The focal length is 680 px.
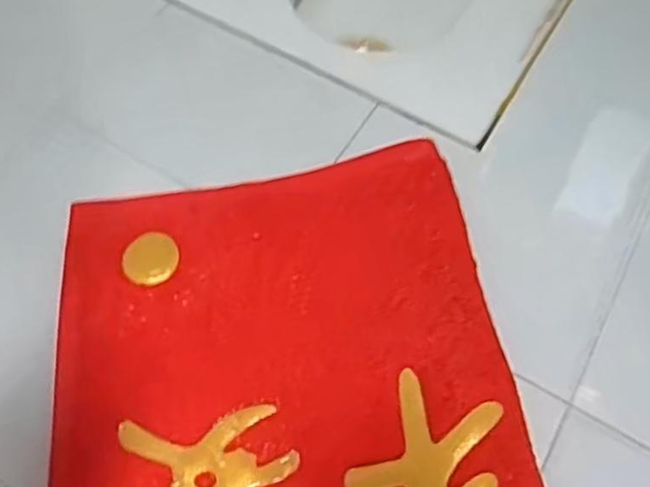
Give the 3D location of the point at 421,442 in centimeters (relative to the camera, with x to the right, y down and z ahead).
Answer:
(7.5, 15.2, 55.4)

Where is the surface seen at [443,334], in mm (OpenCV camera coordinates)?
(98, 73, 580)

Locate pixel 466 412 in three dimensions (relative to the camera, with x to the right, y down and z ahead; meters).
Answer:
(0.111, 0.130, 0.556)

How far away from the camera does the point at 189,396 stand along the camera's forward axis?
23.42 inches

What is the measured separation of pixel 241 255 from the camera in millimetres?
648

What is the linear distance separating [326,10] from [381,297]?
0.498m

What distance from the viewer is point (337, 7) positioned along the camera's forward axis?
933mm

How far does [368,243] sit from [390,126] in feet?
0.543

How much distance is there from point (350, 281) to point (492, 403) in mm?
157

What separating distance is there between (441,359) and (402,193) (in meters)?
0.158

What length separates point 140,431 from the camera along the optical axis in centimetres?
58.0

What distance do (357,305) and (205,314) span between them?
0.137 m

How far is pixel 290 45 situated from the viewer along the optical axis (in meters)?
0.813

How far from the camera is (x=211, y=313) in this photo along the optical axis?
626mm

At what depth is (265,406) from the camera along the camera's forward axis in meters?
0.589

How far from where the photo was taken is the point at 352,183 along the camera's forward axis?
65.8 centimetres

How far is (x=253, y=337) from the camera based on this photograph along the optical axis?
0.615 metres
